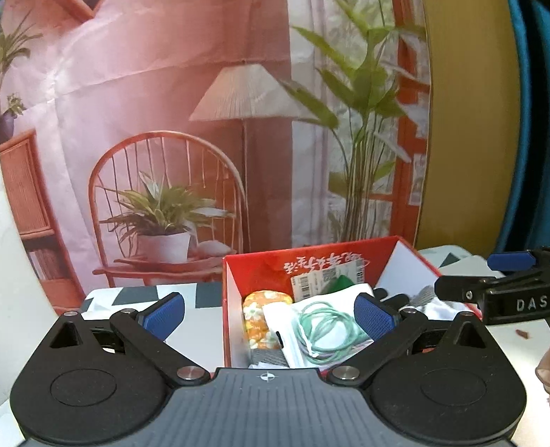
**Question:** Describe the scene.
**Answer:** An open red box holding assorted items, including a bundle of green cord or tubing, sits on a light surface. Behind it is a backdrop showing a wicker-style chair, potted plants and a lamp against a pink wall. Black gripper parts with blue patches fill the foreground, and another black and blue device is at the right.

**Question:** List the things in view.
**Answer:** In view are a red box with assorted items inside, a chair, potted plants, a lamp, shelves, curtains, a black gripper and a black and blue device.

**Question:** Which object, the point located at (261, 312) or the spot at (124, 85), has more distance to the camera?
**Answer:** the spot at (124, 85)

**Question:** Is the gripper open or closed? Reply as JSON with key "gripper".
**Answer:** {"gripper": "open"}

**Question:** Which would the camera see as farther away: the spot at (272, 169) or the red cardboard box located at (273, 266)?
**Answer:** the spot at (272, 169)

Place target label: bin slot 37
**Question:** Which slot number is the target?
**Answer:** The target is slot 37.

